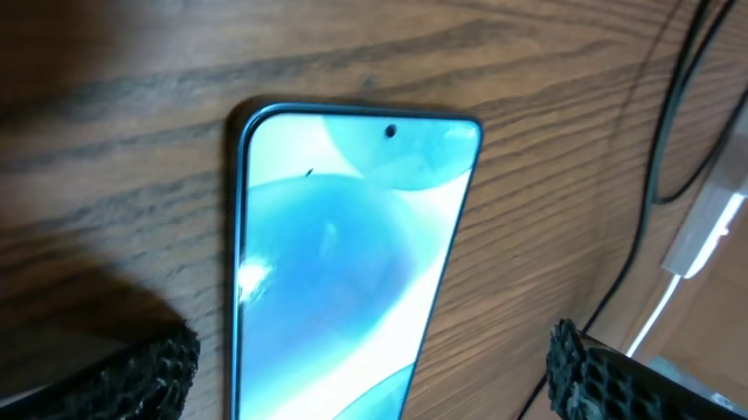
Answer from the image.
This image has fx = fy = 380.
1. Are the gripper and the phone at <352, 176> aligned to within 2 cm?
No
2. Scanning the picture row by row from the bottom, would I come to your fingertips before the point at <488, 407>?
No.
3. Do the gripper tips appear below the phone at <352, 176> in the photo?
Yes.
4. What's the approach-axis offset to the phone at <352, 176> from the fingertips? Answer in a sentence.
The remaining forward travel before the fingers are even with the phone at <352, 176> is 19 mm.
